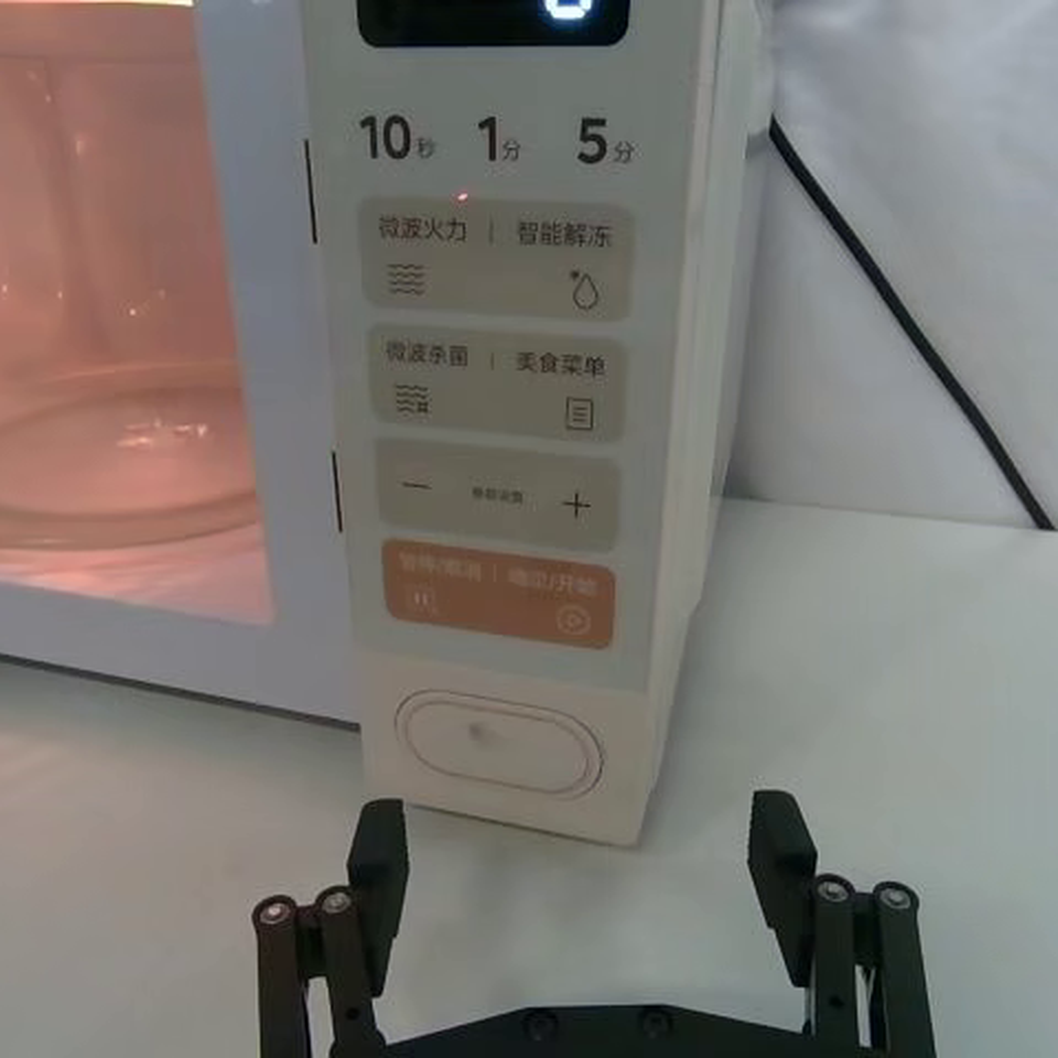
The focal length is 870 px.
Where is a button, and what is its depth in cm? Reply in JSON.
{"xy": [497, 746], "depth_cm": 23.3}
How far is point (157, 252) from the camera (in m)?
0.514
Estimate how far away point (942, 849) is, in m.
0.258
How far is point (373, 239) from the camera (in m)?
0.183
